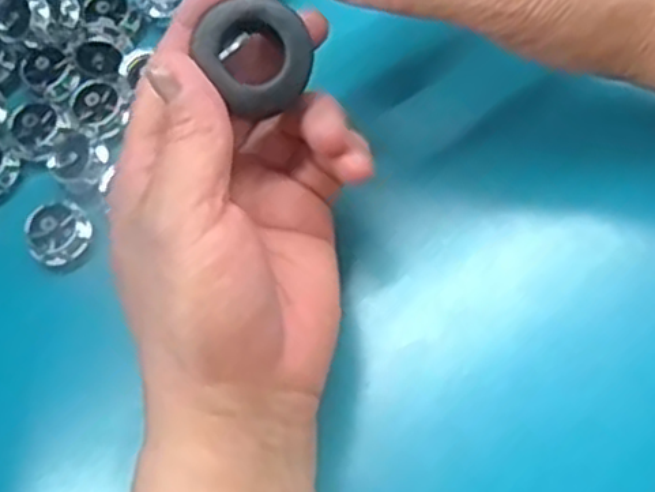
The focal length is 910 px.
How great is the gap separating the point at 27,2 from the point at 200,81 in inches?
5.48

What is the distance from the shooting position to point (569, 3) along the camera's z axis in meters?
0.273

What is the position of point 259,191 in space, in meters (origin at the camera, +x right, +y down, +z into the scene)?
(-0.022, -0.018, 0.305)

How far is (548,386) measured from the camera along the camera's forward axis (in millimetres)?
319

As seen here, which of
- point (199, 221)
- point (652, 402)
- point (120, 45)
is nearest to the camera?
point (199, 221)

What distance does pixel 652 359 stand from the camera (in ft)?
1.041

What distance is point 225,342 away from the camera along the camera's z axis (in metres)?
0.256

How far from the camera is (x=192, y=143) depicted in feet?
0.884

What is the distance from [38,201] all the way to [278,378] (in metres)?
0.156

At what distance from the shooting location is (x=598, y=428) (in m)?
0.314

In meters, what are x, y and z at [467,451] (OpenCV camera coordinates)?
(0.049, 0.072, 0.317)

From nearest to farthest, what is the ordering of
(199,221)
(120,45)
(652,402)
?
(199,221), (652,402), (120,45)

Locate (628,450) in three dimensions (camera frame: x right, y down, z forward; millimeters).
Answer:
(104, 71, 311)

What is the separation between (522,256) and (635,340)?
49 mm

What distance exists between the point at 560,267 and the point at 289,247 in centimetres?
10.2

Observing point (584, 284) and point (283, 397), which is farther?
point (584, 284)

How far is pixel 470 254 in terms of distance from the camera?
33.6 centimetres

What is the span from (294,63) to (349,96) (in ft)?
0.320

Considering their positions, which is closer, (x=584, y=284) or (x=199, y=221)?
(x=199, y=221)

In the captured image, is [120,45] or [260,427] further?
[120,45]

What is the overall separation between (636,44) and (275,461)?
168 mm

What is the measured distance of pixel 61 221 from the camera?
0.351m

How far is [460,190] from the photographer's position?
0.382 metres
